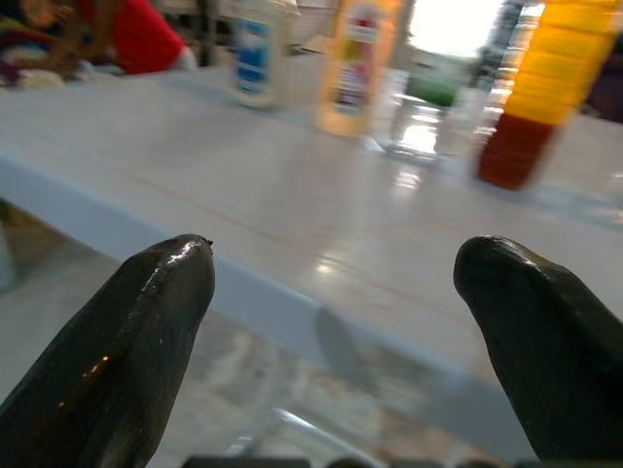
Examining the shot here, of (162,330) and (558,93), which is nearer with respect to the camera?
(162,330)

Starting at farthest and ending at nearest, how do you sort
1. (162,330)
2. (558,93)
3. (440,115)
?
(440,115), (558,93), (162,330)

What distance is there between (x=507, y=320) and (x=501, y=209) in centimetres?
26.0

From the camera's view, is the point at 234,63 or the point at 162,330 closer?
the point at 162,330

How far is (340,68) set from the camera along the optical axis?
35.8cm

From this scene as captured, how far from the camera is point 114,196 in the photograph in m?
0.248

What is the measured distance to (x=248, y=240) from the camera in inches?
8.95

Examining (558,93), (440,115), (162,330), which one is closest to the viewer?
(162,330)

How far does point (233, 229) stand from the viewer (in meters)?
0.236

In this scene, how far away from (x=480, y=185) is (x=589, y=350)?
30.8 centimetres

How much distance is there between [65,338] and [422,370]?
5.86 inches

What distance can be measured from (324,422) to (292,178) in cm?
78.3

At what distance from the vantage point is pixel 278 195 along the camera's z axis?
0.922 ft

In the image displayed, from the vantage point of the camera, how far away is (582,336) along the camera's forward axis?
0.064 m

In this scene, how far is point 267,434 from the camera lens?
879 millimetres

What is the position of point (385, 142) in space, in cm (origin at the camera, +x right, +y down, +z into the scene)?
(7.1, -9.0, 39.0)

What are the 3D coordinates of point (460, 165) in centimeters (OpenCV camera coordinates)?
(14.1, -6.6, 38.1)

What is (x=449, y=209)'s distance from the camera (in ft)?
0.983

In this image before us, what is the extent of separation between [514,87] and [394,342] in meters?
0.229

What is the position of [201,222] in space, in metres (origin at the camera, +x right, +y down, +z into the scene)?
(-0.067, -0.007, 0.237)

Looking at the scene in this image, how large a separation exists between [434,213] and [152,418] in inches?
9.98

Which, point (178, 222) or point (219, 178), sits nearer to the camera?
point (178, 222)

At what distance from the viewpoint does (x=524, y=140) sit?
1.019ft
